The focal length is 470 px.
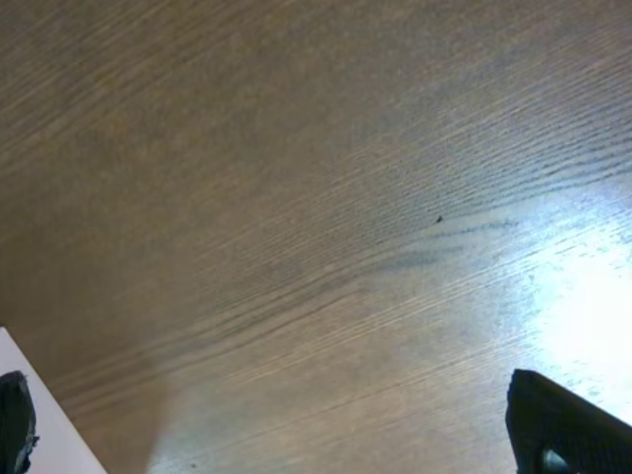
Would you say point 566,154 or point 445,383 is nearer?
point 566,154

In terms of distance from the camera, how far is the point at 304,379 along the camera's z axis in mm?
322

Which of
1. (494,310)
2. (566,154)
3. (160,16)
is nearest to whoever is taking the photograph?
(160,16)

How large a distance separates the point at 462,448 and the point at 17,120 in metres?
0.364

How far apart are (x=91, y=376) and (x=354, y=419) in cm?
18.9

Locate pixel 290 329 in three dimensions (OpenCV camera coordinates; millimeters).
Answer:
(-18, 60, 307)

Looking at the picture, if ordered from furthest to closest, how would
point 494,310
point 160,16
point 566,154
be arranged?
point 494,310 → point 566,154 → point 160,16

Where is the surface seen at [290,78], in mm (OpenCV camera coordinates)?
(-15, -86, 252)

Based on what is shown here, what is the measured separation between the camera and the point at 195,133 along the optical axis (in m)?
0.261

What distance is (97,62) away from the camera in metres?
0.245

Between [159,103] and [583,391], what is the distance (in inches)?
12.80

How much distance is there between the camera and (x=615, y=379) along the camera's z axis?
327 mm

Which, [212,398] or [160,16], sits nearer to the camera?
[160,16]

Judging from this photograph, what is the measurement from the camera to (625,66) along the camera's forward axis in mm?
259

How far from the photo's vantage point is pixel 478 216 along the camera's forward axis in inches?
11.21

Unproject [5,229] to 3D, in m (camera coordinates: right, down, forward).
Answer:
(-0.200, -0.004, 0.277)

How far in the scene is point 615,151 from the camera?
0.274 metres

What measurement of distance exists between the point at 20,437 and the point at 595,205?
0.980 ft

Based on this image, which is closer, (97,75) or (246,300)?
(97,75)

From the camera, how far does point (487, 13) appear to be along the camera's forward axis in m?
0.246

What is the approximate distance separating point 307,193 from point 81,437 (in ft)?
0.833

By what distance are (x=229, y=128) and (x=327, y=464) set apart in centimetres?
25.1

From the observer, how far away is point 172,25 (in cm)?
24.0
